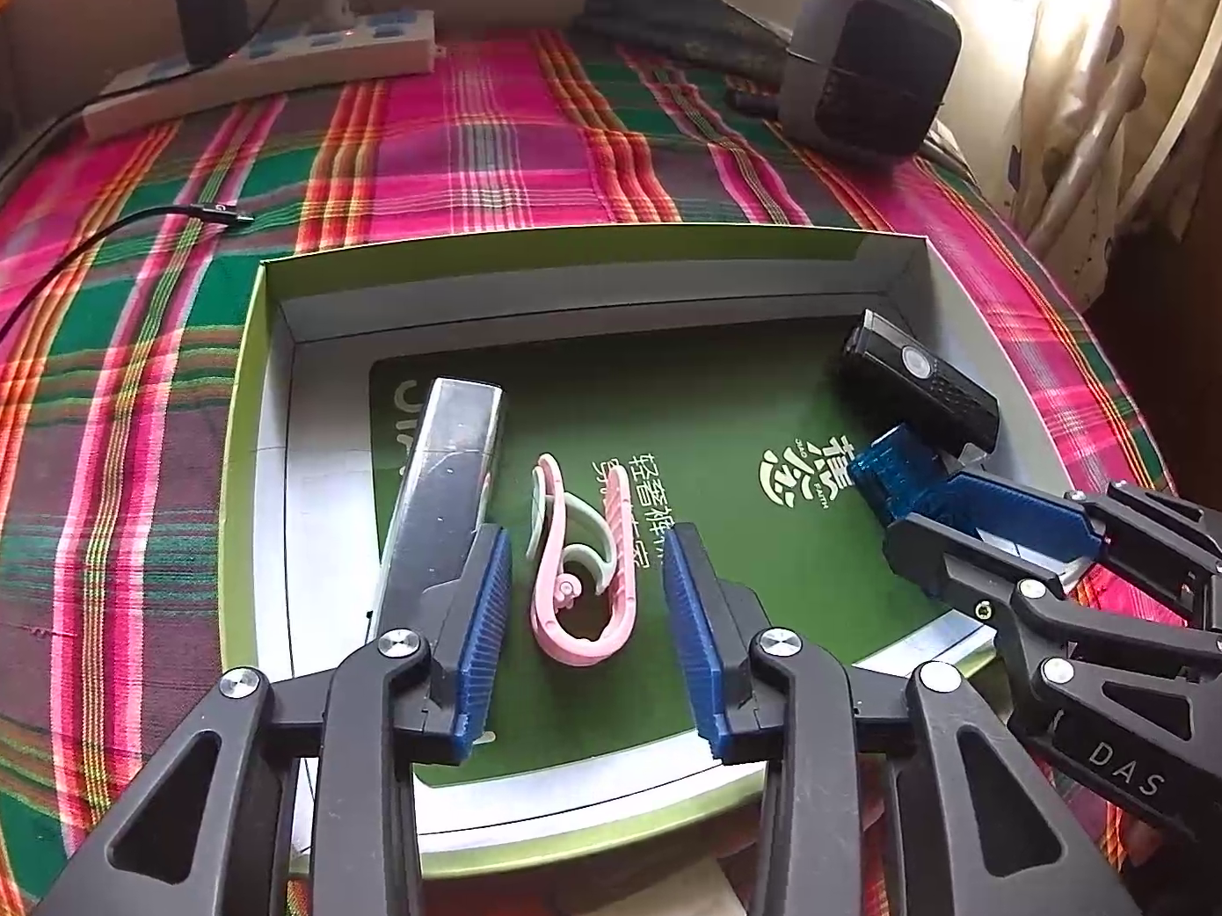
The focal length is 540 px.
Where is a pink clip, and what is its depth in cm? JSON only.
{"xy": [556, 591], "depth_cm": 10.8}
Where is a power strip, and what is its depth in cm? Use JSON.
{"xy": [396, 43], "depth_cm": 26.4}
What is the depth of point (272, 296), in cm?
13.4
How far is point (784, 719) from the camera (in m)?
0.064
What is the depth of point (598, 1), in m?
0.353
